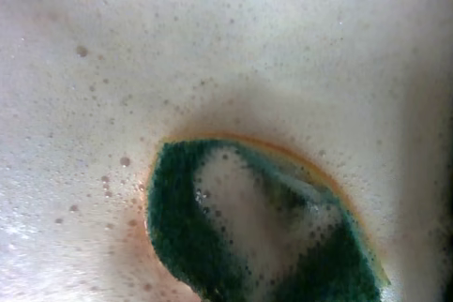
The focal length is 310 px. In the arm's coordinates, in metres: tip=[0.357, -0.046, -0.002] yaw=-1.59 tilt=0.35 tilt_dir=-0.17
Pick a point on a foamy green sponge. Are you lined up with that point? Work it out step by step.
Foamy green sponge: pixel (188, 225)
Going straight down, the gripper lands at: (250, 277)
Offset right in the picture: about -0.017 m
Offset up in the picture: about 0.021 m
Picture right, in the arm's axes = (cos(yaw), sin(yaw)) = (cos(-1.59), sin(-1.59)) = (-0.019, -1.000)
Picture up, in the arm's axes = (-sin(yaw), cos(yaw)) = (1.000, -0.019)
Move = offset right * picture right + offset up * picture up = -0.017 * (-0.019, -1.000) + 0.021 * (1.000, -0.019) = (0.021, 0.017) m
New position = tip + move = (0.357, -0.046) + (0.021, 0.017) = (0.378, -0.029) m
Length of the move = sqrt(0.021^2 + 0.017^2) = 0.027 m
Lined up (within 0.02 m)? 0.027 >= 0.02, so no
